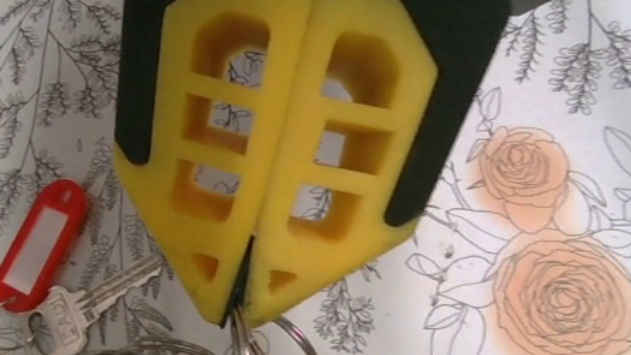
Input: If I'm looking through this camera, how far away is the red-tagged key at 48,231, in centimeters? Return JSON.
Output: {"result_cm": 19.1}
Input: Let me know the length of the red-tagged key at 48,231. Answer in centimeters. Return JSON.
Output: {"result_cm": 4.8}
